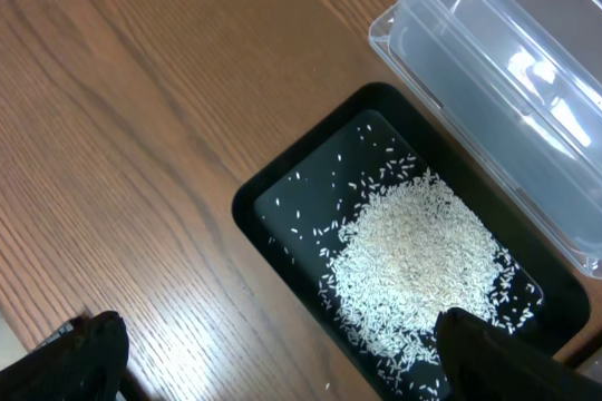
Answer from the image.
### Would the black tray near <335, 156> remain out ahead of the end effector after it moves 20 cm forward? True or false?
true

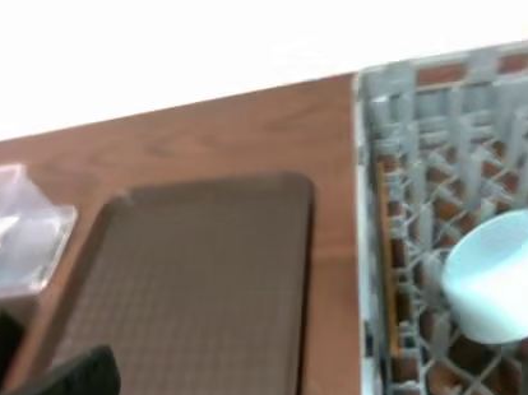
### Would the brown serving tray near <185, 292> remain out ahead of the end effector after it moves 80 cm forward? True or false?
false

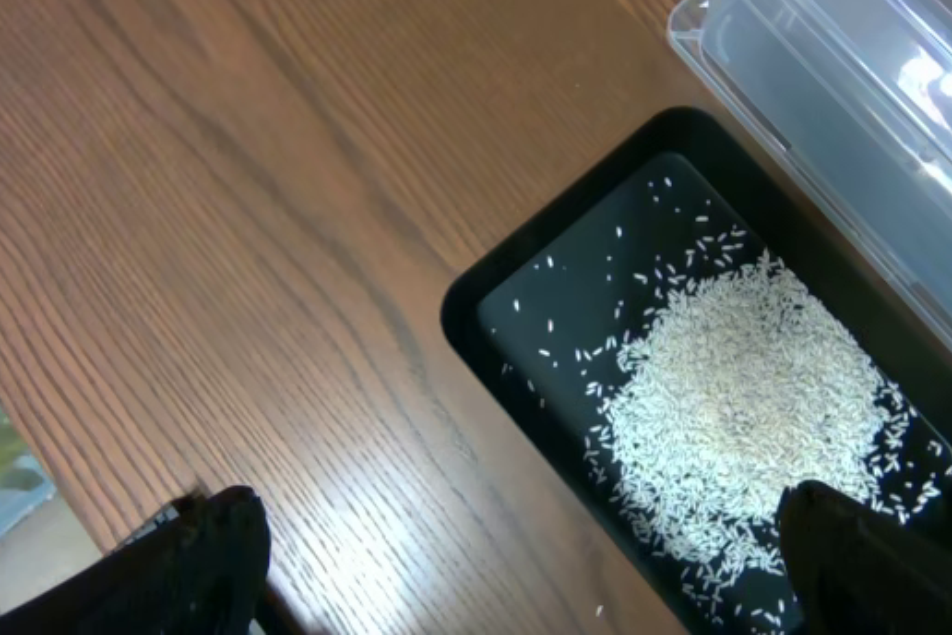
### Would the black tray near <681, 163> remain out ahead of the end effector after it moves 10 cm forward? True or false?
true

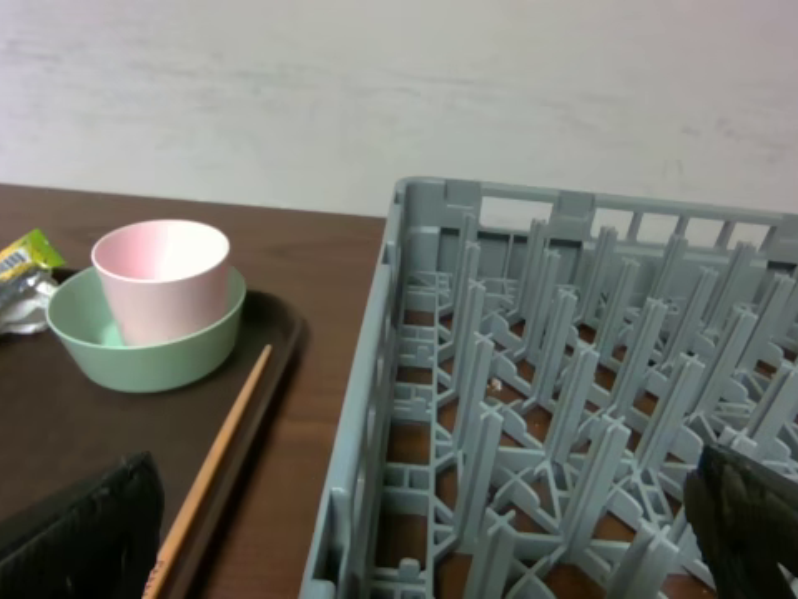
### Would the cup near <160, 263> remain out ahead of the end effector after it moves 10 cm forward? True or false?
true

